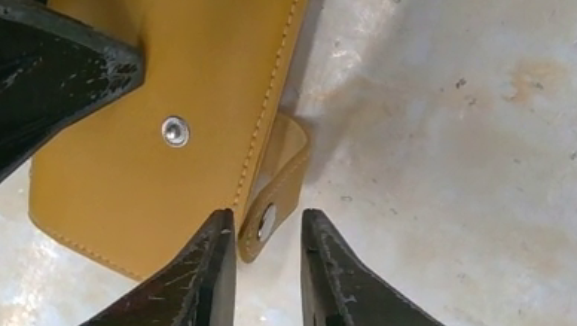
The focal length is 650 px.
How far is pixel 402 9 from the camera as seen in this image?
172mm

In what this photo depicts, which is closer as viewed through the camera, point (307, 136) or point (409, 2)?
point (409, 2)

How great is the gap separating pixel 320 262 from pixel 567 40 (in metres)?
0.098

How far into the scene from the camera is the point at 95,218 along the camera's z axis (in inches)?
8.03

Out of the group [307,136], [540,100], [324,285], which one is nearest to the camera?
[324,285]

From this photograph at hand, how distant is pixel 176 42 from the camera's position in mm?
174

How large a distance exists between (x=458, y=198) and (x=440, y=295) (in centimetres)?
3.2

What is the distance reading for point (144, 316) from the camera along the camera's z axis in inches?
3.38

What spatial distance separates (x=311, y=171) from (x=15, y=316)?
143 millimetres

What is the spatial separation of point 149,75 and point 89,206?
5.0 centimetres

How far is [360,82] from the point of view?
0.182 metres

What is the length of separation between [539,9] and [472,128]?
0.036 metres

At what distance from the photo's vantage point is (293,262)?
0.689 feet

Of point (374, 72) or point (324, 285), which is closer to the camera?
point (324, 285)

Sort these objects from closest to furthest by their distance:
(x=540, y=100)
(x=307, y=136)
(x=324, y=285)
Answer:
1. (x=324, y=285)
2. (x=540, y=100)
3. (x=307, y=136)

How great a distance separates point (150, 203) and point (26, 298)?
93mm

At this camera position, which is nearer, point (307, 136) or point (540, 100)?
point (540, 100)

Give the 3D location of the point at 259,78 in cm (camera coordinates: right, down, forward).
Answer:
(-0.8, -2.3, 17.1)

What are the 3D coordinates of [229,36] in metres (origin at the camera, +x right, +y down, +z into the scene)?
(-0.016, -0.034, 0.169)

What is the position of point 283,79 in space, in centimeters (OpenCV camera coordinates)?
(-0.1, -2.2, 17.1)

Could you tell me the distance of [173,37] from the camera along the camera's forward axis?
0.571 ft

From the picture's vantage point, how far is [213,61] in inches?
6.81

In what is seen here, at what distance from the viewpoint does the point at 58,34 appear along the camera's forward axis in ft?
0.495
